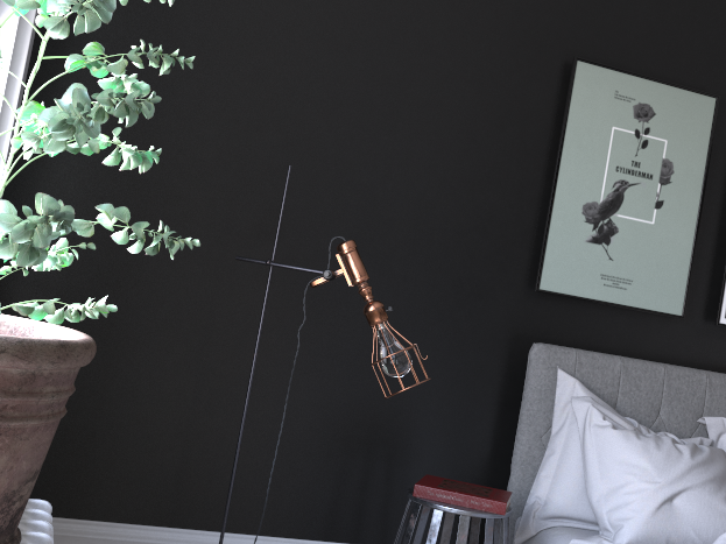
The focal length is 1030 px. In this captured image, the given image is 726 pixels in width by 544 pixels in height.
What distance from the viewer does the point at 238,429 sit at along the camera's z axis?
14.0 ft

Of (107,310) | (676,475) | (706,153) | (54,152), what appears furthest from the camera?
(706,153)

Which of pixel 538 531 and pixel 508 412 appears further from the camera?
pixel 508 412

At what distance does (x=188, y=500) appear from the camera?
4.21 metres

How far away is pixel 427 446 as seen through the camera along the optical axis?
450 centimetres

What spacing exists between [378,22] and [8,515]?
337 cm

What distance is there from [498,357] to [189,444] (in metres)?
1.39

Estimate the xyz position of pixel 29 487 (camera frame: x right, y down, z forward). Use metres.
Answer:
(-0.43, 0.28, 1.38)

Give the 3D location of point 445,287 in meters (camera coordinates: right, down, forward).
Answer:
(0.36, 0.07, 4.50)

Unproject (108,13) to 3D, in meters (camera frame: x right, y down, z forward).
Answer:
(-0.31, -0.31, 1.25)

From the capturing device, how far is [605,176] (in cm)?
466

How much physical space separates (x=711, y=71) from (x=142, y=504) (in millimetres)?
3242

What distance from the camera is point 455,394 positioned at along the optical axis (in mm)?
4533

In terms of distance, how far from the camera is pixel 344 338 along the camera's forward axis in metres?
4.38

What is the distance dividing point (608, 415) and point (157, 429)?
185 cm

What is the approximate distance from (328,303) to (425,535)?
3.63ft

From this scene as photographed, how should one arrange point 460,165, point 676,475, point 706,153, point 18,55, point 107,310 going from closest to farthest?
point 107,310
point 18,55
point 676,475
point 460,165
point 706,153

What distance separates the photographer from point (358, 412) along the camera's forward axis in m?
4.41

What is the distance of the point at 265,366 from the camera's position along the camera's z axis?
4.28 meters

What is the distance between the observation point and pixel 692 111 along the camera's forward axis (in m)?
4.79

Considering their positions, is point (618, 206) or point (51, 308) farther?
point (618, 206)

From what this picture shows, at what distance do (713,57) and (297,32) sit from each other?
2.04 m
